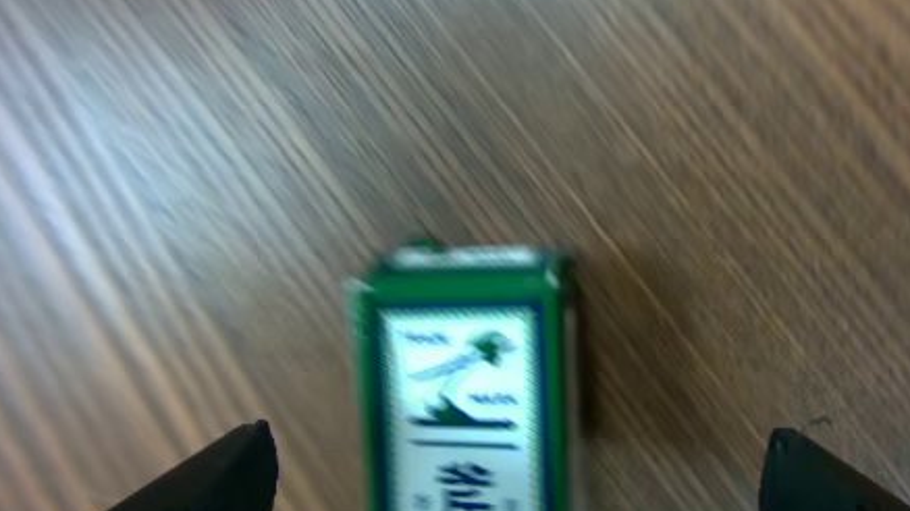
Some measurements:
Q: Within 0.03 meters, is the end effector aimed at the green box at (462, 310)?
A: yes
Q: In the direction the gripper is pointing, how far off is the green box? Use a full sentence.
A: The fingertips would draw level with the green box after a forward move of 0.011 meters.
